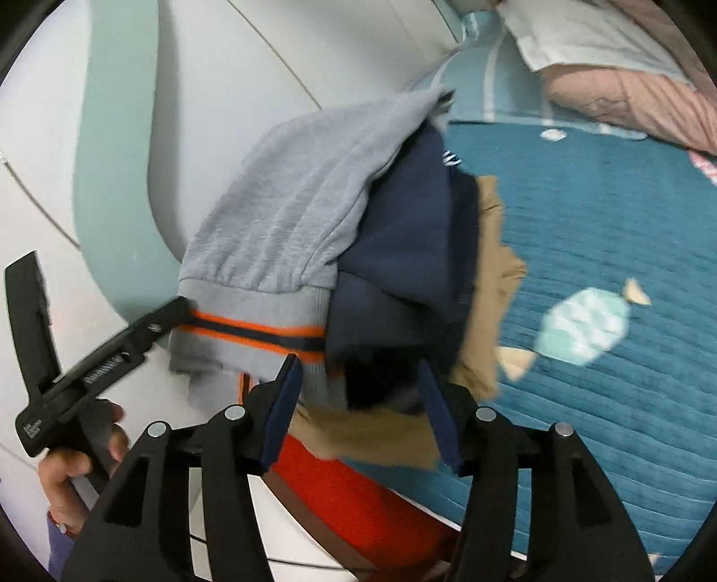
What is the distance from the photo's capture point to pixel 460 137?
41.3 centimetres

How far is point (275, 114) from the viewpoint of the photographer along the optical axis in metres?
0.325

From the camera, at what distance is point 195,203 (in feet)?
0.936

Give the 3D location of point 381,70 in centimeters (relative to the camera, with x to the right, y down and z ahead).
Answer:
(4.8, -44.9, 42.6)

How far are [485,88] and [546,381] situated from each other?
464mm

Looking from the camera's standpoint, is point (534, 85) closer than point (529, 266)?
No

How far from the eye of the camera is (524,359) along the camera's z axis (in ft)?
0.692

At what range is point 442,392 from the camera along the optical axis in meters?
0.088

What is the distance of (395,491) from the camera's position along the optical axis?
0.209 m

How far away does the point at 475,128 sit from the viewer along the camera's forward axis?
0.390 meters

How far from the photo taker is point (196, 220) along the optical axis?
0.290 meters

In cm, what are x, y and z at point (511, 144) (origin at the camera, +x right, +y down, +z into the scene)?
(24.7, -23.8, 34.8)

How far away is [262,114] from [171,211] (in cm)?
18.2

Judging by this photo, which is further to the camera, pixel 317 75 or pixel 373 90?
pixel 373 90

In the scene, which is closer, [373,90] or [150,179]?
[150,179]

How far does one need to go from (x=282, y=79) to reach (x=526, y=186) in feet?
1.240

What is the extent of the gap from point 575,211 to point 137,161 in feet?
1.629
